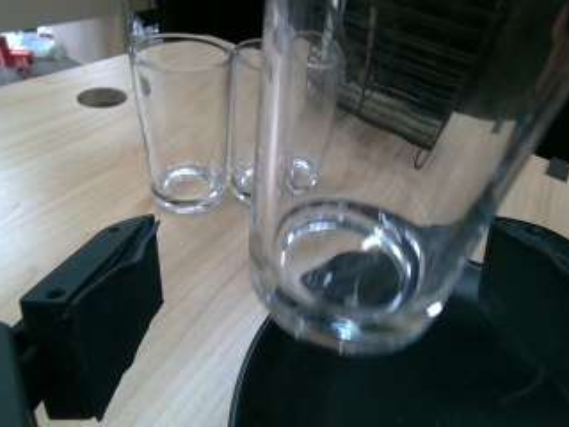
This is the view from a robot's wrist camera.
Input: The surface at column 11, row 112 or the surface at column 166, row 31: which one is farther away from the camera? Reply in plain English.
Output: the surface at column 166, row 31
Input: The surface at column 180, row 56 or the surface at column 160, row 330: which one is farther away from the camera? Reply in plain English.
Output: the surface at column 180, row 56
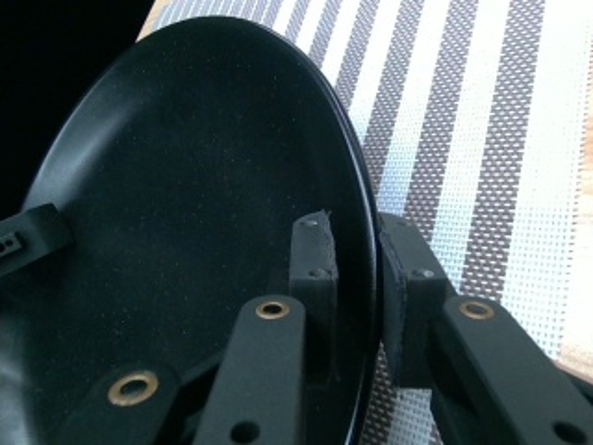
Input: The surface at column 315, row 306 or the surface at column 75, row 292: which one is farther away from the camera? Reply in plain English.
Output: the surface at column 75, row 292
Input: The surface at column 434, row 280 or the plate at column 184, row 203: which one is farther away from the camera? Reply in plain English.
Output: the plate at column 184, row 203
